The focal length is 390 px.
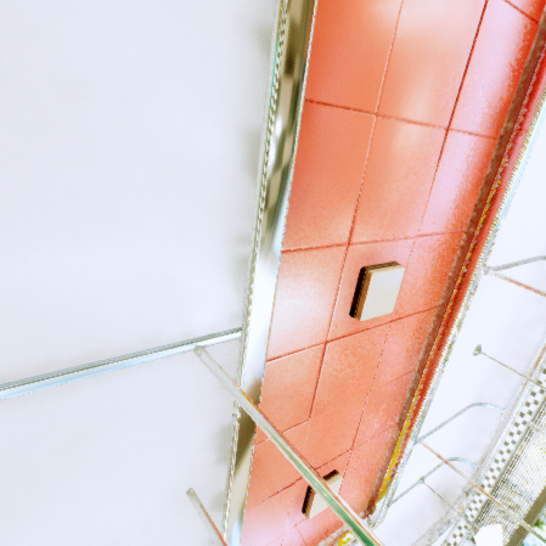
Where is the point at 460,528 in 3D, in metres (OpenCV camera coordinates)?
(2.83, 3.86, 5.33)

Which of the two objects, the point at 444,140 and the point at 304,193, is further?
the point at 444,140

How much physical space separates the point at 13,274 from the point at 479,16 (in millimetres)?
2503

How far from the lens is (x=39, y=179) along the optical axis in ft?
3.85

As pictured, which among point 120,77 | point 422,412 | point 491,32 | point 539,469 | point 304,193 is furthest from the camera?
point 539,469

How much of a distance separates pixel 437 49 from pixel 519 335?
3562 millimetres

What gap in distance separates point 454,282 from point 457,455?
3.32 metres

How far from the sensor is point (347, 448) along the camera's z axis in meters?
3.30

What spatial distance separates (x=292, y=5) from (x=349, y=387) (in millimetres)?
2379

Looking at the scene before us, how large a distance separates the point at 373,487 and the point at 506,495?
2.16 meters

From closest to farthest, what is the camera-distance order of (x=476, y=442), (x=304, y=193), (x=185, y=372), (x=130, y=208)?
1. (x=130, y=208)
2. (x=185, y=372)
3. (x=304, y=193)
4. (x=476, y=442)

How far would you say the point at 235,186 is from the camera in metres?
1.54

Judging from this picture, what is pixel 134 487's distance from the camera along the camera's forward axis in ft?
5.97

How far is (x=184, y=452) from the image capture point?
1.93 metres

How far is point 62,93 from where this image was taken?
1.14 metres

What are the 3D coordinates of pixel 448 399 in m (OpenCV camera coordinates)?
(1.93, 1.40, 4.04)

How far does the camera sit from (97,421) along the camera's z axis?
157 centimetres

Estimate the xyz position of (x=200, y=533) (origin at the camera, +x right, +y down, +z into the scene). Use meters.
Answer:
(-0.45, 1.61, 2.28)

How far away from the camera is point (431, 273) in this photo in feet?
9.65

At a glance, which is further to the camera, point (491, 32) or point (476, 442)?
point (476, 442)

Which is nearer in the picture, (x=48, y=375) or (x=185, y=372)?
(x=48, y=375)

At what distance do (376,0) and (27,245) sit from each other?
1652 millimetres

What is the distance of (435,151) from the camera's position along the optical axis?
93.8 inches
